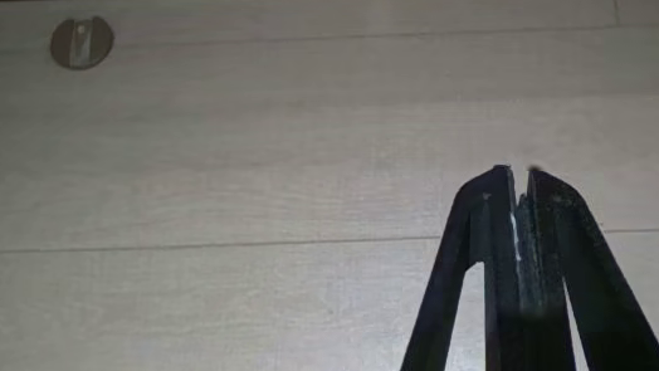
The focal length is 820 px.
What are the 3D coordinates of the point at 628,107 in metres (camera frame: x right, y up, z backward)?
(0.263, 0.069, -0.696)

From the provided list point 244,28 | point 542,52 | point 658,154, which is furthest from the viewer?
point 244,28

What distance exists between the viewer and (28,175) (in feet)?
2.501

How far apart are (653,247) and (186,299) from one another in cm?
39.1

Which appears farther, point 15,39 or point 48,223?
point 15,39

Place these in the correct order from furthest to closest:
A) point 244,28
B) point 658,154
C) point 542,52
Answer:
point 244,28, point 542,52, point 658,154

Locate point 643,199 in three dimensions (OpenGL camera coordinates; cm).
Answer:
(26.6, -1.1, -66.5)

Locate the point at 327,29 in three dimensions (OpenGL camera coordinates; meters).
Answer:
(0.001, 0.143, -0.768)

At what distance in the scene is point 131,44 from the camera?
2.599 ft

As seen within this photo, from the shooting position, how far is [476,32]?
74.4 centimetres

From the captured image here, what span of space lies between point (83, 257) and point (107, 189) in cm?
6.3

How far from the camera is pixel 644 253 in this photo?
0.650 m

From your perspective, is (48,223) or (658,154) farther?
(48,223)

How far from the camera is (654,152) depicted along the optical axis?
677 millimetres

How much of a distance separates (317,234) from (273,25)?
0.683ft

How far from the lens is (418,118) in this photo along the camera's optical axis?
723 mm

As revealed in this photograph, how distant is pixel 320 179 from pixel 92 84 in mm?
232

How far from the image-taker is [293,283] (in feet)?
2.253

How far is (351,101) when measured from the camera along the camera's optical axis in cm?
73.9

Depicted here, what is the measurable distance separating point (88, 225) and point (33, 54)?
0.594ft

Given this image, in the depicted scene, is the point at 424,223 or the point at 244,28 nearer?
the point at 424,223

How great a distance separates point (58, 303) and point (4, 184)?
0.412ft

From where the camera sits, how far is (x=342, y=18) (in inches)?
30.31
